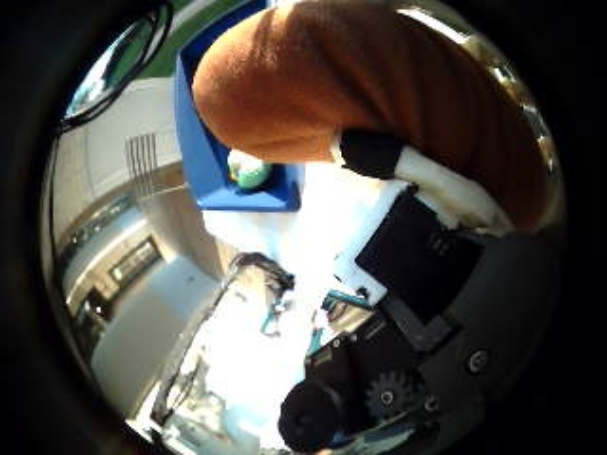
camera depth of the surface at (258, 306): 281.6 centimeters
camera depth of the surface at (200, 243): 239.0 centimeters
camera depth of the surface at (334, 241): 30.3 centimeters
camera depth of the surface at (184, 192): 180.0 centimeters
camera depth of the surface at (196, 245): 253.1 centimeters
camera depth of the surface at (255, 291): 245.5 centimeters
